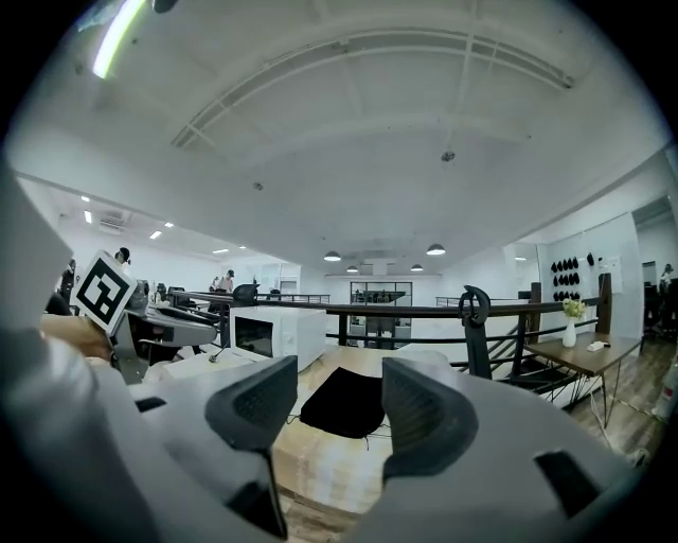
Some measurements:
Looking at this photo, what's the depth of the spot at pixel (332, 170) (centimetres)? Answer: about 270.5 cm
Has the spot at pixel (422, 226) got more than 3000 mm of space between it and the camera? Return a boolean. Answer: true
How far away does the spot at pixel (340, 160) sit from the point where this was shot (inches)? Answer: about 97.9 in
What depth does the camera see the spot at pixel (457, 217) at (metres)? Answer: about 3.479 m
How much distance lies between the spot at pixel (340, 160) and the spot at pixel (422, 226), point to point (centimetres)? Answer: about 292.0 cm
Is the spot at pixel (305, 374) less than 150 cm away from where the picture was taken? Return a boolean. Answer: true
